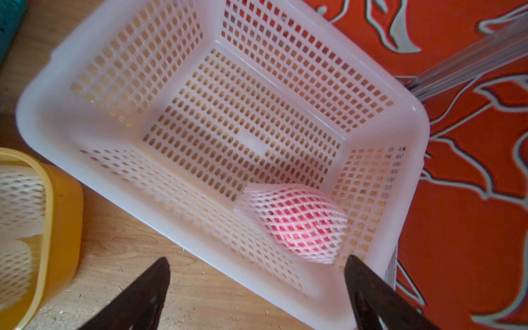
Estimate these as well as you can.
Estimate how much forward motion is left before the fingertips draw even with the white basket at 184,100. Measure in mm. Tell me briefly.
About 214 millimeters.

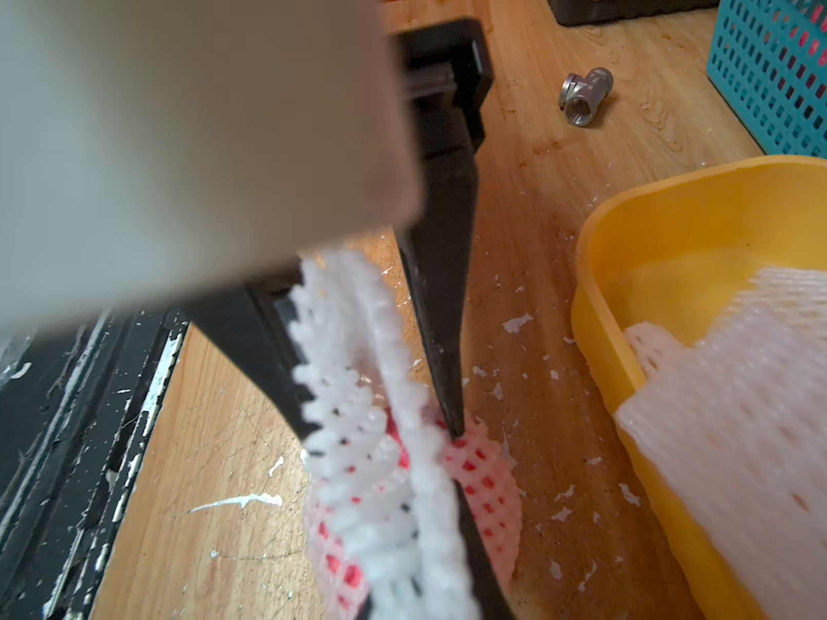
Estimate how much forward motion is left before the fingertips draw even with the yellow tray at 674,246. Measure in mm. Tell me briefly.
About 147 millimeters.

